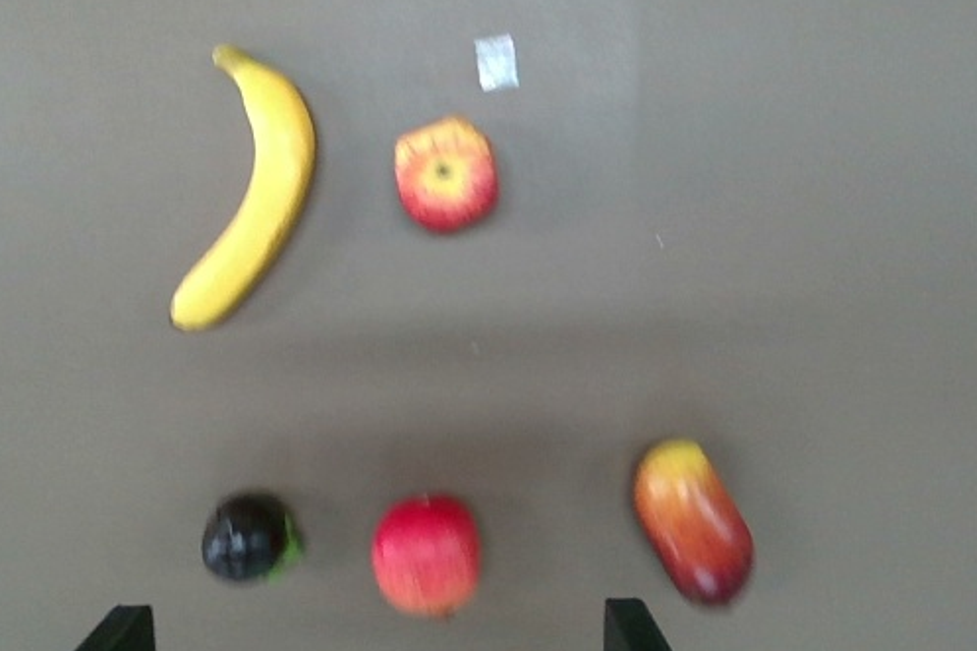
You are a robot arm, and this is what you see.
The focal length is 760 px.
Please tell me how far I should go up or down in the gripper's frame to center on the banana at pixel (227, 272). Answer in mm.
71 mm up.

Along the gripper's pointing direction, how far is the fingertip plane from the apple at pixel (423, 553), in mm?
332 mm.

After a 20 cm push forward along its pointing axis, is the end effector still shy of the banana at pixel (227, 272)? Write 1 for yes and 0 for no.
1

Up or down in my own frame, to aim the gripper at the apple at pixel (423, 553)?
Down.

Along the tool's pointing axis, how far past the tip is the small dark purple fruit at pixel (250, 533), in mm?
350 mm.

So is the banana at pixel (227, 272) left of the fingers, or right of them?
Left.

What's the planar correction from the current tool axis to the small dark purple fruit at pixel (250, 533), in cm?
11.5 cm to the left / 10.8 cm down.

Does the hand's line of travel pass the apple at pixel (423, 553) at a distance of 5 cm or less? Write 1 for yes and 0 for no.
0

